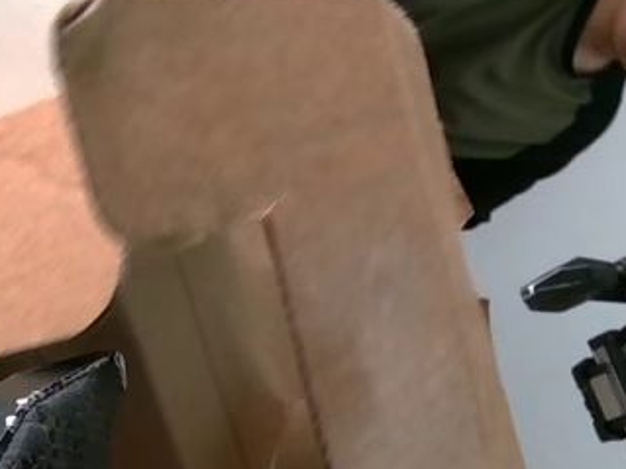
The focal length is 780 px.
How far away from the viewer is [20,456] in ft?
0.224

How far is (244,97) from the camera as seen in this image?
0.293ft

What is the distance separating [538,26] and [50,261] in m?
0.912

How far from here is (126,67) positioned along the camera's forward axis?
3.13 inches

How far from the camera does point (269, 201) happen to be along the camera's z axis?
0.090 metres

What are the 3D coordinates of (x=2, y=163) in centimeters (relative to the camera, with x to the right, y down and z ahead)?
(-5.0, -1.1, 12.8)

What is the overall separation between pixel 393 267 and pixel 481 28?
34.55 inches

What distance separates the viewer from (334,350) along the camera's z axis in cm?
9.2

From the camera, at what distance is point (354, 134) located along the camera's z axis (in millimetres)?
100

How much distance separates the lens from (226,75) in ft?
0.289

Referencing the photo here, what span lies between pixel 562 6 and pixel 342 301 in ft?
3.004

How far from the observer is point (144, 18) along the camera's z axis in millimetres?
81

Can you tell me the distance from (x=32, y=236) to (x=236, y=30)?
44 millimetres

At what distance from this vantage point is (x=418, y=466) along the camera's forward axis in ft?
0.327

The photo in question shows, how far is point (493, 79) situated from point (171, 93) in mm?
925

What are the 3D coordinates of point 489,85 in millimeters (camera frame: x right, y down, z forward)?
(215, -180, 963)

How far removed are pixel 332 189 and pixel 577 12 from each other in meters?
0.919

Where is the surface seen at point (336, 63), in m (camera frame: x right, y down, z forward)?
(0.003, -0.021, 0.100)
